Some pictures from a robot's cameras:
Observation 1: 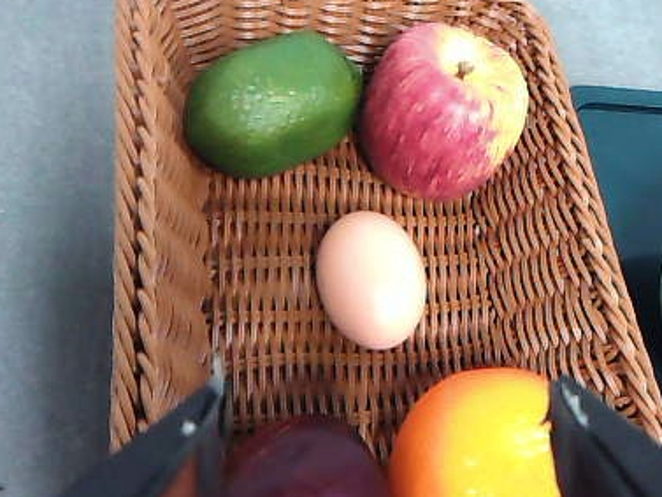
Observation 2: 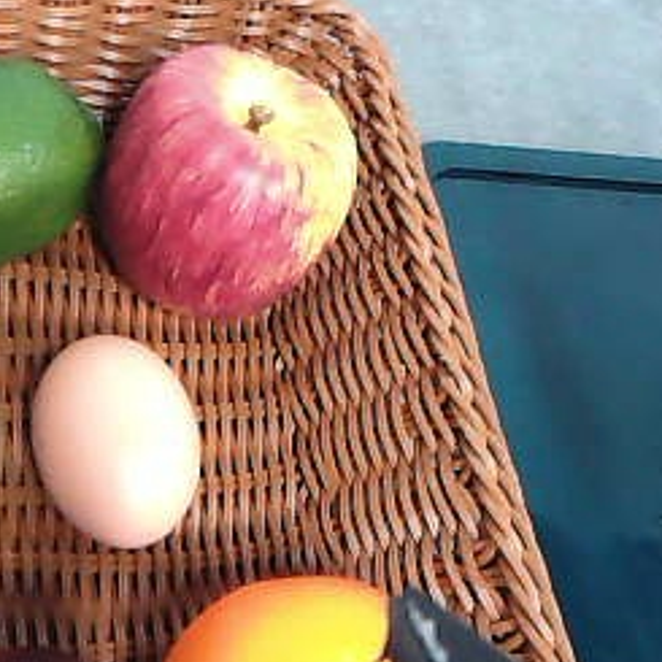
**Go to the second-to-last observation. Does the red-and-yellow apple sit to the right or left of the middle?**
Right.

